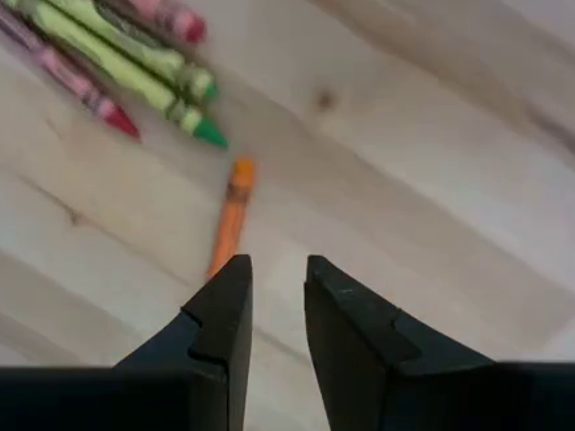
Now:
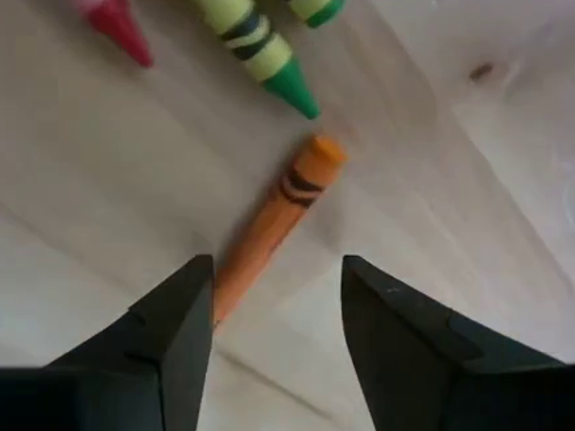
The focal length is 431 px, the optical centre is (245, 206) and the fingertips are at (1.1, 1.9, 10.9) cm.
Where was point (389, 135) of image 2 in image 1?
[283, 151]
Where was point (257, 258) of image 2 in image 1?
[232, 242]
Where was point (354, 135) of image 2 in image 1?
[259, 155]
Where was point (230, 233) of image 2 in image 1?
[214, 230]
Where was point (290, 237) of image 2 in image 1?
[244, 224]
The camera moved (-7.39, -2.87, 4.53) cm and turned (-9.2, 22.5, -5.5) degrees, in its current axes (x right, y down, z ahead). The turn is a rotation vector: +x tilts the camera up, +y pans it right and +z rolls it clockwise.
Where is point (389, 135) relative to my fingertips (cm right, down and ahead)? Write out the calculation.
In image 1: (283, 151)
Lens distortion: small
Corrected for the turn = (283, 151) rotated by (9.2, -22.5, 5.5) degrees = (117, 69)
Disparity in x = 117 - 389 = -272 px
Pixels from centre = 117 - 245 = -128 px
Depth = (focal length * move right - pixels from centre * move ahead) / disparity = (431 * (-7.39) - (-128) * 4.53) / (-272) = (-3185.09 - (-579.84)) / (-272) = -2605.25 / (-272) = 9.6 cm
Right of the camera = (x - centre x) * depth / focal length = (389 - 245) * 9.6 / 431 = 3.2 cm
Down from the camera = (y - centre y) * depth / focal length = (135 - 206) * 9.6 / 431 = -1.6 cm
From the fingertips = (right, down, depth) - fingertips = (3.2, -1.6, 9.6) - (1.1, 1.9, 10.9) = (2.1, -3.5, -1.3) cm
Between the fingers? no
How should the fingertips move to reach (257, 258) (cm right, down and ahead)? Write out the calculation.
In image 1: (232, 242)
Lens distortion: small
Corrected for the turn = (232, 242) rotated by (9.2, -22.5, 5.5) degrees = (51, 162)
Disparity in x = 51 - 257 = -206 px
Pixels from centre = 51 - 245 = -194 px
Depth = (focal length * move right - pixels from centre * move ahead) / disparity = (431 * (-7.39) - (-194) * 4.53) / (-206) = (-3185.09 - (-878.82)) / (-206) = -2306.27 / (-206) = 11.2 cm
Right of the camera = (x - centre x) * depth / focal length = (257 - 245) * 11.2 / 431 = 0.3 cm
Down from the camera = (y - centre y) * depth / focal length = (258 - 206) * 11.2 / 431 = 1.4 cm
From the fingertips = (right, down, depth) - fingertips = (0.3, 1.4, 11.2) - (1.1, 1.9, 10.9) = (-0.8, -0.5, 0.3) cm
Between the fingers? yes
